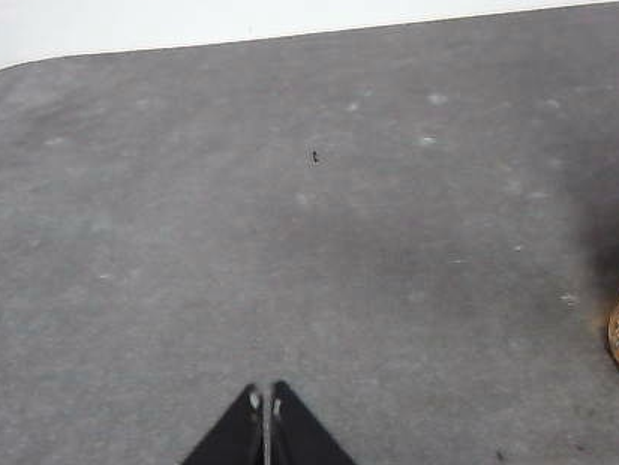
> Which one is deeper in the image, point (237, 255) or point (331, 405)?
Point (237, 255)
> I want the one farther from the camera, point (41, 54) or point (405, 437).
Point (41, 54)
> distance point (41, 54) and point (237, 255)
About 0.435m
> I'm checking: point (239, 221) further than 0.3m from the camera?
Yes
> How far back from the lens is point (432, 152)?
About 0.449m
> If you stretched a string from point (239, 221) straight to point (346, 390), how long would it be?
About 0.150m
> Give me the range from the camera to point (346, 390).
About 0.283m
